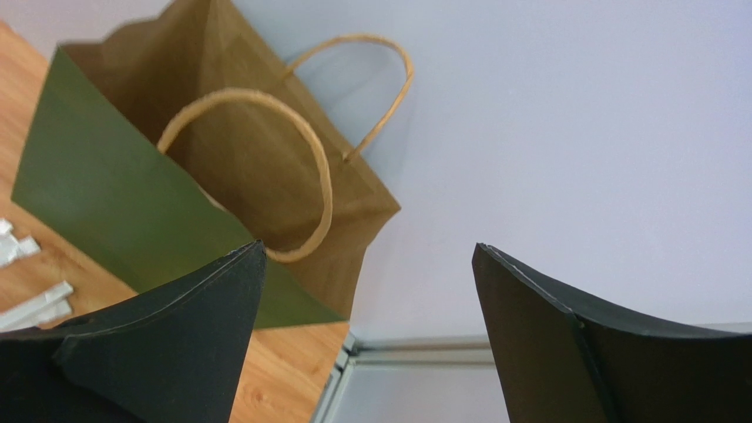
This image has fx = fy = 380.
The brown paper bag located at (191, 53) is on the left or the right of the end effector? Left.
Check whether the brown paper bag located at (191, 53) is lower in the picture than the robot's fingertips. No.
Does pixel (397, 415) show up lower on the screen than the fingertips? Yes.
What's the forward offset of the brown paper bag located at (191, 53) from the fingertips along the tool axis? 0.208 m.
